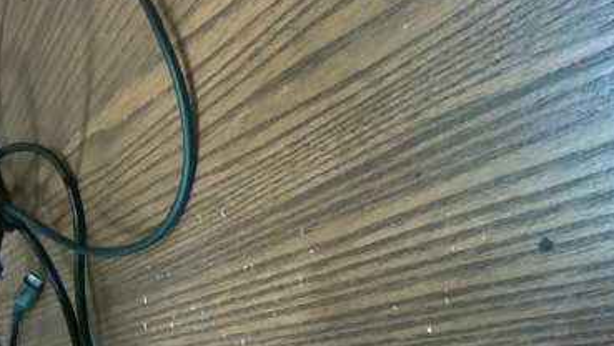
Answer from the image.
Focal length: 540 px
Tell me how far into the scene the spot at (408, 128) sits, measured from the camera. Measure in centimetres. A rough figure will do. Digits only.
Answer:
13
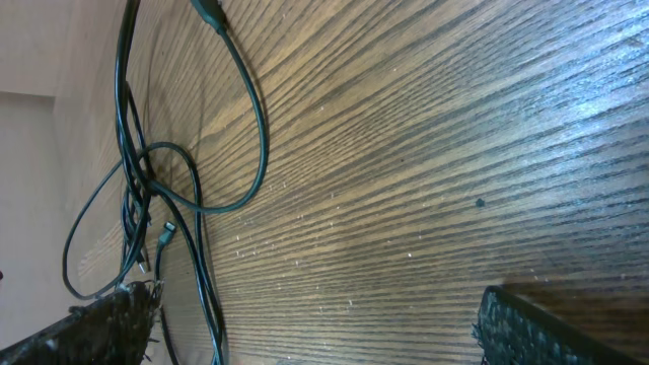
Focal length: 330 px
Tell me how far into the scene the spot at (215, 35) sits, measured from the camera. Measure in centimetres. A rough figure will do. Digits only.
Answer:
22
